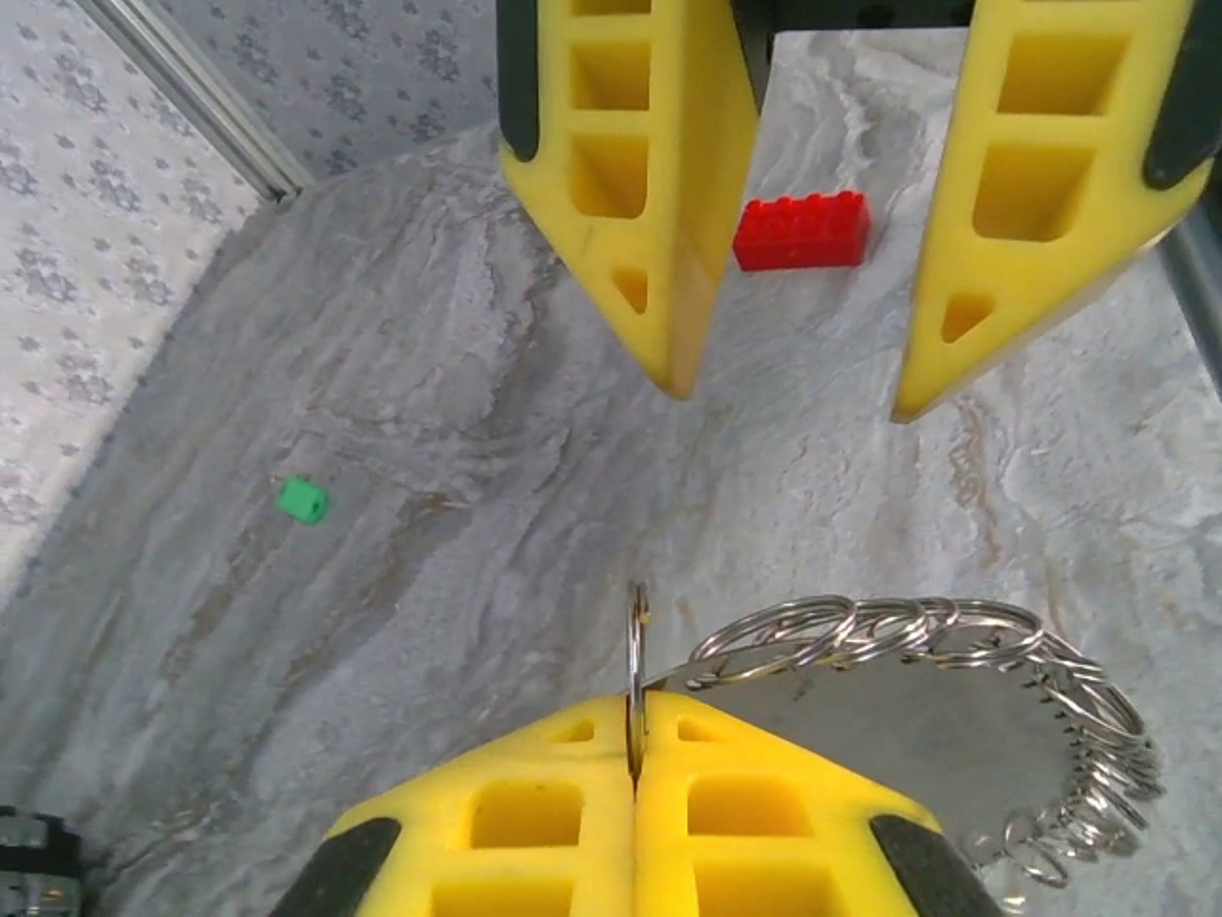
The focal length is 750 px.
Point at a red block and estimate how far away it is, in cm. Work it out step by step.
Location: (802, 230)
Edge pixels: (800, 198), (803, 268)
Apparent size = √((803 - 800)² + (268 - 198)²) = 70 px
Physical size ≈ 3.5 cm
Depth = focal length · physical size / apparent size = 750 · 3.5 / 70 = 37.5 cm
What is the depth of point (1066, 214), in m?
0.085
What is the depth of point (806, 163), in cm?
43.2
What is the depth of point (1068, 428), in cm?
28.1
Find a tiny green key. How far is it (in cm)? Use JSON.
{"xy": [302, 501], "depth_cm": 44.6}
